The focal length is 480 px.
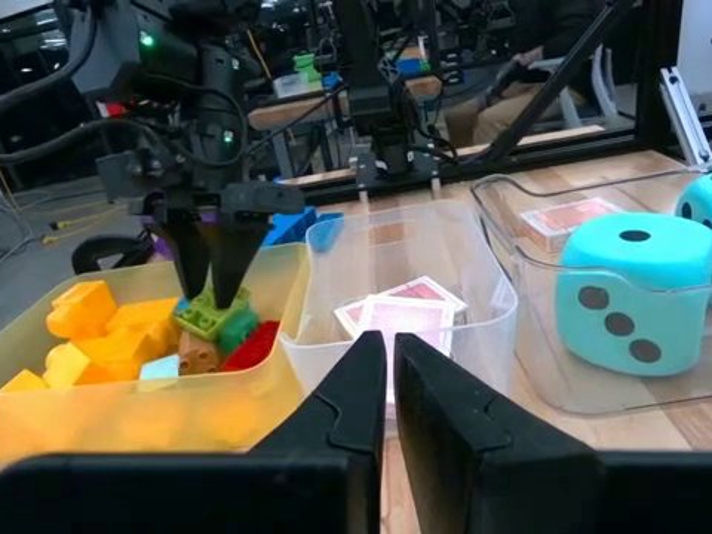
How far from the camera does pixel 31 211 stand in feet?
14.381

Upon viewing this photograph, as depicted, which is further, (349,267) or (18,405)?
(349,267)

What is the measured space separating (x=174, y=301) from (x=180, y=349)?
0.096 metres

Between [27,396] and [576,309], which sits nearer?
[576,309]

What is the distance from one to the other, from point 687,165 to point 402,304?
504 millimetres

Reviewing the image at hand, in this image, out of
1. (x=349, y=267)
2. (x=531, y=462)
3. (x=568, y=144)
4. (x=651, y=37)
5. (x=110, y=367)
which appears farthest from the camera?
(x=568, y=144)

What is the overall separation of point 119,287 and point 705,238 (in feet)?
1.574

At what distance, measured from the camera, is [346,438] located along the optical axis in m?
0.061

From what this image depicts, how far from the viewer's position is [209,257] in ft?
1.351

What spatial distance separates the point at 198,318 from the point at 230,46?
0.222 metres

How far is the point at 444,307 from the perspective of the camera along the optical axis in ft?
1.154

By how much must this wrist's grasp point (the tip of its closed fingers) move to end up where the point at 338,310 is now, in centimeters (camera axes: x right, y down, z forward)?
(-2.3, 1.7, 29.6)

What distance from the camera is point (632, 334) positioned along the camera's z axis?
265 mm

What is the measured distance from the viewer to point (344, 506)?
0.035 meters

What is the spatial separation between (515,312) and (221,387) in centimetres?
17.7

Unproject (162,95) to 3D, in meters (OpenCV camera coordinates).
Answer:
(-0.138, -0.122, 0.339)

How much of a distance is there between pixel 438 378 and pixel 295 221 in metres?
0.535

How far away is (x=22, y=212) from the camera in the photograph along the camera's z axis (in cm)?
437.4

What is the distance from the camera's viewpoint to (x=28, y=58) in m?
4.314

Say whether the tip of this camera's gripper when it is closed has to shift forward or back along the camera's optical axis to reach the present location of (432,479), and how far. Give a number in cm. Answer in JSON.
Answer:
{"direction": "back", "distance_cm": 3.5}

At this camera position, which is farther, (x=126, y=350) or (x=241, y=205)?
(x=126, y=350)

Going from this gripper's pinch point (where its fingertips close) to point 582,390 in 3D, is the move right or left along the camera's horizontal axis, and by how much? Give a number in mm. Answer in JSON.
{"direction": "right", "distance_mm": 127}

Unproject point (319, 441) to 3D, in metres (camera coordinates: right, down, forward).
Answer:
(-0.005, 0.022, 0.060)

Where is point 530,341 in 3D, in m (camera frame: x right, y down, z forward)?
(0.109, 0.047, 0.303)

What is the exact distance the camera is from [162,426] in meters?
0.310

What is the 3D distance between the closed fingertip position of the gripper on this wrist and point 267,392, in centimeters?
20.8

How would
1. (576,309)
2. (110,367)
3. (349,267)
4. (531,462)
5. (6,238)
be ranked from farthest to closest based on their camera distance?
(6,238) → (349,267) → (110,367) → (576,309) → (531,462)
